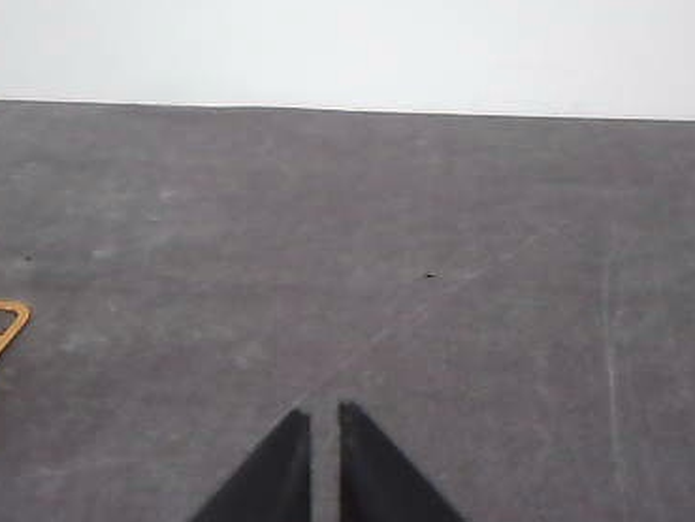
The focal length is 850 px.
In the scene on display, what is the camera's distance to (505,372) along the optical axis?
388 millimetres

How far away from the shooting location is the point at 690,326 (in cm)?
42.6

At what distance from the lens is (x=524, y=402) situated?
369 mm

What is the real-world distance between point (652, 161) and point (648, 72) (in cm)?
11.0

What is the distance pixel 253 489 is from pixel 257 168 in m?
0.513

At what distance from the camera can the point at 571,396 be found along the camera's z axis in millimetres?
373

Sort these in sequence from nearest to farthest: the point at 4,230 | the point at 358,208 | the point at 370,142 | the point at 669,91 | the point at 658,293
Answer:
the point at 658,293
the point at 4,230
the point at 358,208
the point at 370,142
the point at 669,91

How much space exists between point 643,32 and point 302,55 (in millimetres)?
275

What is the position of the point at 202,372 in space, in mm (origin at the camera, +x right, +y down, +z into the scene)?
(-65, 50, 382)

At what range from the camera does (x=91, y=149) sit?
62.2 cm

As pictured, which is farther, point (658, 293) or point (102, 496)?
point (658, 293)

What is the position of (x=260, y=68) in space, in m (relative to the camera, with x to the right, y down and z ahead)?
(-0.073, -0.162, 0.712)

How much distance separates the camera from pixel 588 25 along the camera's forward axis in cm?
68.3

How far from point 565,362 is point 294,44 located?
1.333ft

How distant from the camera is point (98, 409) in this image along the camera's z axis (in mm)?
356

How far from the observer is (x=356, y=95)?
0.719 metres

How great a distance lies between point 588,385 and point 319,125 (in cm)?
37.1

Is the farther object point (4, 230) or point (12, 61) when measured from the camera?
point (12, 61)

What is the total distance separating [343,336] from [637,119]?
419 millimetres

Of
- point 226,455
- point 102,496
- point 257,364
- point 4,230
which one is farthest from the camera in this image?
point 4,230

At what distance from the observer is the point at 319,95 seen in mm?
721

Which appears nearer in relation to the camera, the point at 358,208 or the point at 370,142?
the point at 358,208

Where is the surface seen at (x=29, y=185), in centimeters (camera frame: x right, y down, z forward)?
(-21.3, -5.0, 56.3)
